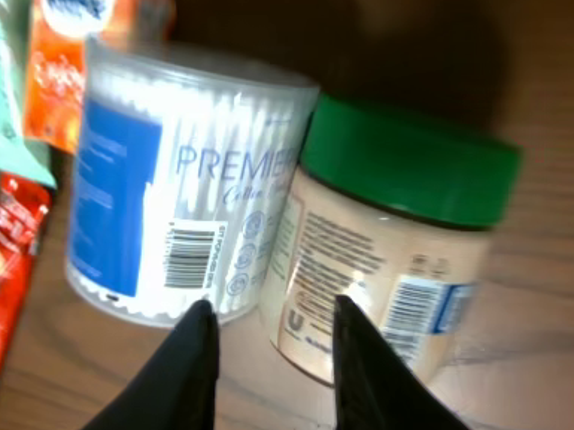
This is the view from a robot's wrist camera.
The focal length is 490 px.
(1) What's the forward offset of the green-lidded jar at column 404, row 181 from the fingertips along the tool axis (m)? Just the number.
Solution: 0.045
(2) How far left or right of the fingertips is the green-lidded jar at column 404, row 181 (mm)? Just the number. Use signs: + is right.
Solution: 37
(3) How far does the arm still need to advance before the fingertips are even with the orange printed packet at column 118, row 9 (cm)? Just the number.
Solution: 12.2
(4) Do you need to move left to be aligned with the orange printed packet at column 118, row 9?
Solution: Yes
